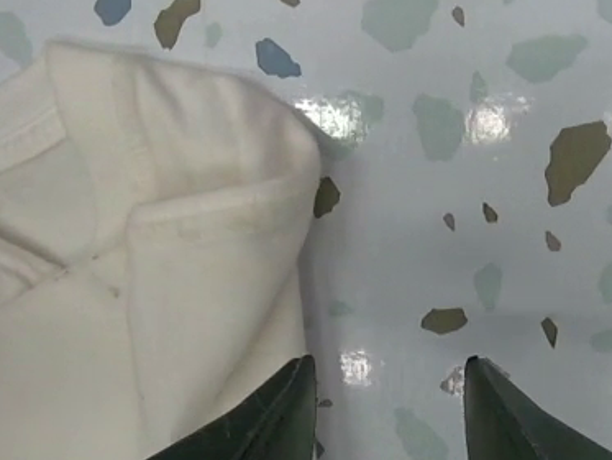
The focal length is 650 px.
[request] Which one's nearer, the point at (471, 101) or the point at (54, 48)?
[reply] Closer: the point at (471, 101)
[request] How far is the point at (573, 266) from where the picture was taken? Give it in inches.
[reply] Roughly 6.9 inches.
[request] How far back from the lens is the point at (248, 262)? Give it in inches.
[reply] Roughly 7.2 inches from the viewpoint.
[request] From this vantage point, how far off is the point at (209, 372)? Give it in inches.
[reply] Roughly 7.4 inches from the viewpoint.
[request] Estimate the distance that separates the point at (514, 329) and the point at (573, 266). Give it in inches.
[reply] Close to 1.0 inches.
